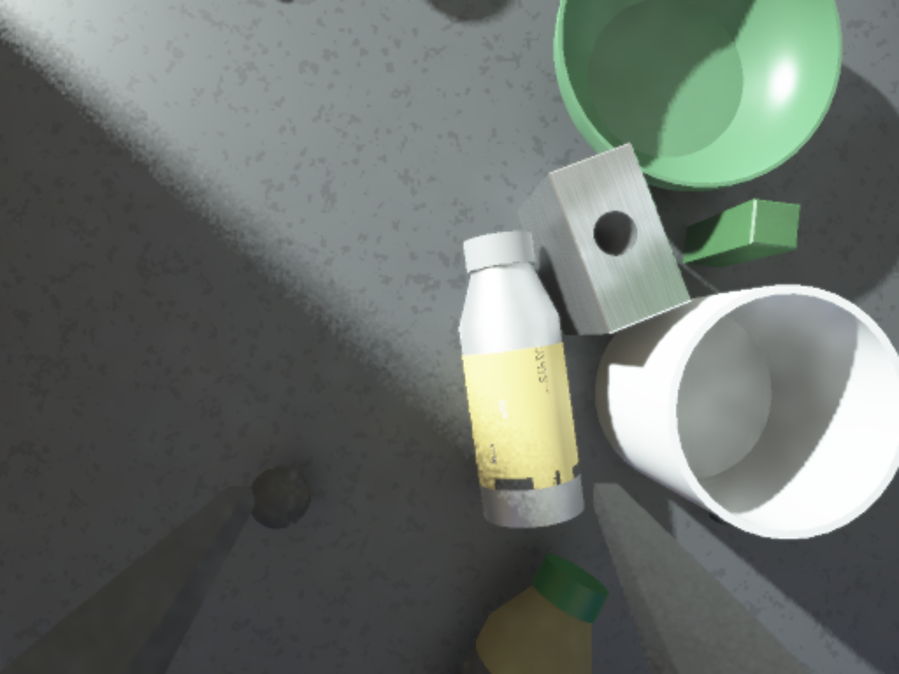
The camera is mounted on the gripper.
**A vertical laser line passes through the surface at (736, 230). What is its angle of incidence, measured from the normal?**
90 deg

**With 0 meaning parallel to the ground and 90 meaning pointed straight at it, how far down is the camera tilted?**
86 deg

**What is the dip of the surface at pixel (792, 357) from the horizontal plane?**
90 deg

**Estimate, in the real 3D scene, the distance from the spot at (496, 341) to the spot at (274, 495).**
11 cm

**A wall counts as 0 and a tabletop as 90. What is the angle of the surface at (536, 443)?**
88 deg

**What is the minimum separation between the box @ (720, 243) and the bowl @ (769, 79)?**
1 cm

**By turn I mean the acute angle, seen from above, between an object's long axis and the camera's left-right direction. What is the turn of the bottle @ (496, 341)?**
82 deg

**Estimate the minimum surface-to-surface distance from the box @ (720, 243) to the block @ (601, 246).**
3 cm

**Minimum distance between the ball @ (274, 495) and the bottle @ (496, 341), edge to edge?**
7 cm

